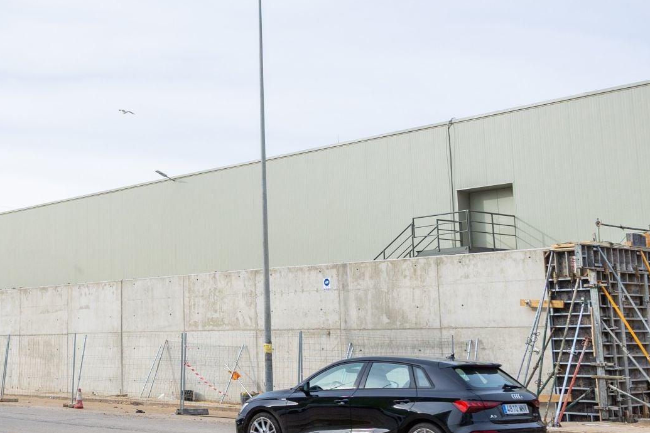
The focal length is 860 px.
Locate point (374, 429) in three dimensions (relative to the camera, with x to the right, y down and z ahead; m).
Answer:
(0.62, 2.69, 10.78)

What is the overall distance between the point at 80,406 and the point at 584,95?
1727 cm

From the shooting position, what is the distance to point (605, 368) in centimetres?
1822

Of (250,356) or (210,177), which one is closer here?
(250,356)

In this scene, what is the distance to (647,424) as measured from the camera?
57.3ft

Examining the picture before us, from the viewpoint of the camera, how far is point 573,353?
1828 cm

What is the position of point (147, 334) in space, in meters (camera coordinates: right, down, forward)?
(-5.65, 3.74, 26.75)

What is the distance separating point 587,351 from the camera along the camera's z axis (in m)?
18.4

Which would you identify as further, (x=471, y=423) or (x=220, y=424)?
(x=220, y=424)

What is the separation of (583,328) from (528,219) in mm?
9345

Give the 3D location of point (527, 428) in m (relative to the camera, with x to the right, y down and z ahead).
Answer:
(2.47, 2.61, 10.62)

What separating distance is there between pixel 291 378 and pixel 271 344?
2113 mm

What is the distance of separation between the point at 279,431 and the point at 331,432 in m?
0.90

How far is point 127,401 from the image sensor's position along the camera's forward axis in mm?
25411

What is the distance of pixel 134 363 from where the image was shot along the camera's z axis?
26842mm

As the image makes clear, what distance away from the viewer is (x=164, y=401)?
82.1 feet

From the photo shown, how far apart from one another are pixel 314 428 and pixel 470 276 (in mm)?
9986

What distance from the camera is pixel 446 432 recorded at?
33.5 ft

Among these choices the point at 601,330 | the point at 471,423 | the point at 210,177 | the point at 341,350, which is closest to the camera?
the point at 471,423

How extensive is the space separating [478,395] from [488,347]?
32.6 ft

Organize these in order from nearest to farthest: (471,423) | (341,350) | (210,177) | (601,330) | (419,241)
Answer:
(471,423) < (601,330) < (341,350) < (419,241) < (210,177)

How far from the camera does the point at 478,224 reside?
2882cm

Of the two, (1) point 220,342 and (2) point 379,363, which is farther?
(1) point 220,342
